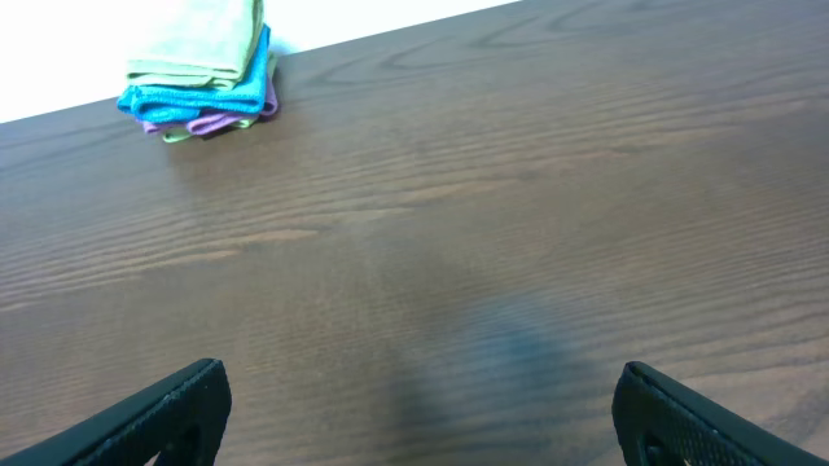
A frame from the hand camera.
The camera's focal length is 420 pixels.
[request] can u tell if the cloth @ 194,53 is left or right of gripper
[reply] left
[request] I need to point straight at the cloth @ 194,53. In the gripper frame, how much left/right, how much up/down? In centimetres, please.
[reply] 20.3 to the left, then 5.2 up
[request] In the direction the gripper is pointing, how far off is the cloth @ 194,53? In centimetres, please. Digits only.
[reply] 34.2
